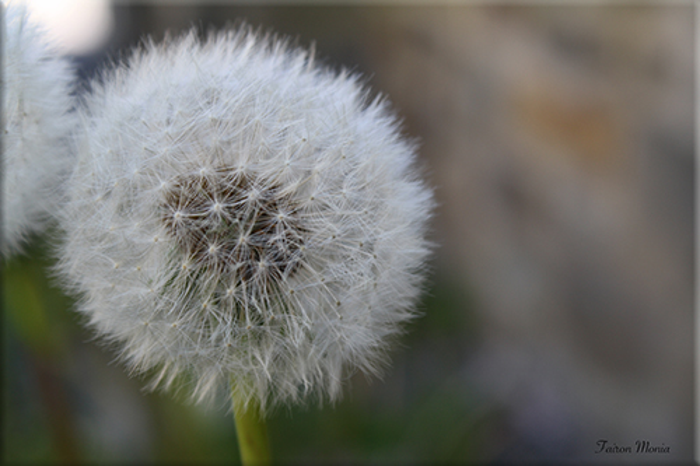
Input: Find the distance between the spot at (37, 93) and the camera. In millimeters, please.
Output: Approximately 92 mm
Input: i need the depth for the dandelion seed at pixel (245, 219)
In millimeters, please.
Output: Approximately 84 mm
Input: Does the spot at (328, 198) lie beyond 170 mm of the camera?
Output: No
Input: For this image, determine the depth of the spot at (216, 184). In millimeters, please.
Output: Approximately 85 mm
Input: What is the direct line distance between the dandelion seed at pixel (245, 219) and the spot at (385, 238)? In millimeters, please.
Output: Approximately 18 mm
Input: Distance of the spot at (328, 198) relative to the spot at (216, 184)? In millimeters, please.
Output: Approximately 14 mm
